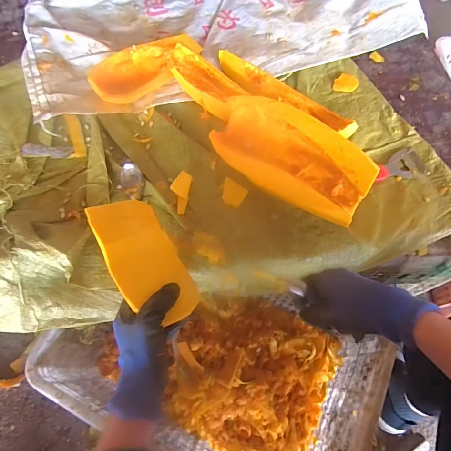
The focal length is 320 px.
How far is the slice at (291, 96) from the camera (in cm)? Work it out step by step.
Edges: (219, 59), (353, 135)
Physical size ≈ 29.0 cm
Apparent size = √((353 - 219)² + (135 - 59)²) = 154 px
Depth = focal length × physical size / apparent size = 320 × 29.0 / 154 = 60.3 cm
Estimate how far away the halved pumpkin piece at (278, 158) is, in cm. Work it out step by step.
Edges: (225, 103), (370, 188)
Physical size ≈ 27.3 cm
Apparent size = √((370 - 225)² + (188 - 103)²) = 168 px
Depth = focal length × physical size / apparent size = 320 × 27.3 / 168 = 52.0 cm
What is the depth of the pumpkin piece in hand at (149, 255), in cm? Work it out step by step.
Edges: (109, 203), (177, 322)
Physical size ≈ 17.6 cm
Apparent size = √((177 - 109)² + (322 - 203)²) = 137 px
Depth = focal length × physical size / apparent size = 320 × 17.6 / 137 = 41.1 cm
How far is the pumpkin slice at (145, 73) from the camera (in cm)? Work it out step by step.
Edges: (96, 94), (193, 39)
Physical size ≈ 22.0 cm
Apparent size = √((193 - 96)² + (94 - 39)²) = 112 px
Depth = focal length × physical size / apparent size = 320 × 22.0 / 112 = 62.9 cm
